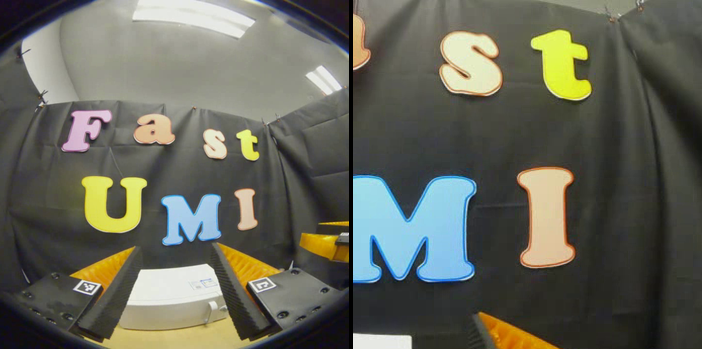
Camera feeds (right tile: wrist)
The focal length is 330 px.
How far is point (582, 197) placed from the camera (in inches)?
36.08

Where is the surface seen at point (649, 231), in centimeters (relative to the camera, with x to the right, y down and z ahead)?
(37.7, 17.6, 89.7)

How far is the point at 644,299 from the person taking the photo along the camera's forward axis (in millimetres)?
861

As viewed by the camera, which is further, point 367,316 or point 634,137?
point 634,137

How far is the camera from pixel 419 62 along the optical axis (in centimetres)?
80.7

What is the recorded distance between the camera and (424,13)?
33.54 inches

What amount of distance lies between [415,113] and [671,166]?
2.416 ft

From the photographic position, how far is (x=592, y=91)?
1001 mm

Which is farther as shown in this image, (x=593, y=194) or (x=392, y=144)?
(x=593, y=194)

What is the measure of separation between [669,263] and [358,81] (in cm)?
99.7

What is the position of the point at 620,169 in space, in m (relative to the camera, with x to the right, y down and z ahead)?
(0.288, -0.018, 0.952)

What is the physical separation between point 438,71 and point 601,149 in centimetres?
53.2

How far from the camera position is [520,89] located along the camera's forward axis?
909 millimetres

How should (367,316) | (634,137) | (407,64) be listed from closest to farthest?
1. (367,316)
2. (407,64)
3. (634,137)

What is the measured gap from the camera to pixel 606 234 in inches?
35.85

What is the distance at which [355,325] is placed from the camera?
62.4 centimetres

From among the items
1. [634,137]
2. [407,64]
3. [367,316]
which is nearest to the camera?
[367,316]

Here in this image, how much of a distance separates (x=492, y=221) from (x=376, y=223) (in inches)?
11.41

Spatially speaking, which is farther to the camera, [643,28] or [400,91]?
[643,28]

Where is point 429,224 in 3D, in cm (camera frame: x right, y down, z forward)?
(-23.3, 13.7, 74.4)

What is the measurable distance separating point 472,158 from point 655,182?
1.826ft

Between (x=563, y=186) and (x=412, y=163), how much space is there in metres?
0.416

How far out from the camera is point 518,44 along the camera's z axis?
947mm
